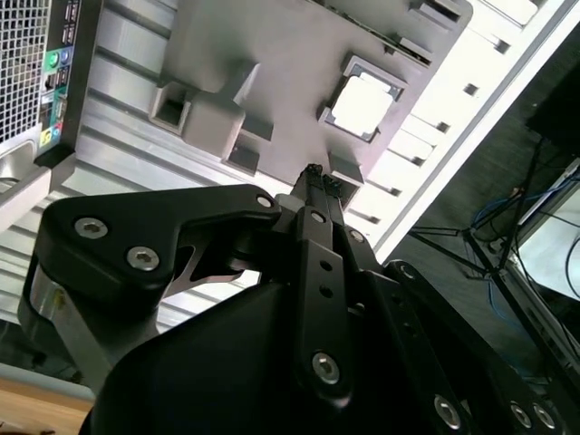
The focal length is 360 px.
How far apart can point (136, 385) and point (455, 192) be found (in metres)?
1.432

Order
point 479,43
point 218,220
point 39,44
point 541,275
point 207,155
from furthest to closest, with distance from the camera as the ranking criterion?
point 541,275, point 207,155, point 479,43, point 39,44, point 218,220

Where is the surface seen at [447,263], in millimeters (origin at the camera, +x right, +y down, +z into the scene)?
(666, 199, 1502)

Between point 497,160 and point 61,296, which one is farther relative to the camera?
point 497,160

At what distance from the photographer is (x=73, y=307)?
2.75 inches

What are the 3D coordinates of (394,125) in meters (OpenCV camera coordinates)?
(0.100, -0.085, 0.337)

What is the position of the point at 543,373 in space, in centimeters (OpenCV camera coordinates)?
(135.3, 83.9, 188.6)

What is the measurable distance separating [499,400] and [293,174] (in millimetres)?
302

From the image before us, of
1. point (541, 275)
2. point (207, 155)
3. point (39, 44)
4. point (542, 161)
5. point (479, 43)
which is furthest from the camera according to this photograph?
point (541, 275)

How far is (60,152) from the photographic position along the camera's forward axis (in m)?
0.333

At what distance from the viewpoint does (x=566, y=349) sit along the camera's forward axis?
102.1cm

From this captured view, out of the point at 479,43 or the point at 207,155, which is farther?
the point at 207,155

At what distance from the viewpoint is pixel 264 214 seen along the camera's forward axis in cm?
10.8

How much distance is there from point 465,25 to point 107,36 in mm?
300

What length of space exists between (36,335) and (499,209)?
144.1 cm

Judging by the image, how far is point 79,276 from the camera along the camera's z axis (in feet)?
0.228

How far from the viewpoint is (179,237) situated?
8.8 centimetres

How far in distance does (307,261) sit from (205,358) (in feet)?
0.123

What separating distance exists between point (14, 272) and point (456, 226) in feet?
4.577

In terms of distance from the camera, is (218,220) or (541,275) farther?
(541,275)

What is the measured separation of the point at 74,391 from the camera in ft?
2.814

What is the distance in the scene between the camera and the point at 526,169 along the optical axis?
49.89 inches

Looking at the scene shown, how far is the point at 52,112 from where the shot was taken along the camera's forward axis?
1.004 feet
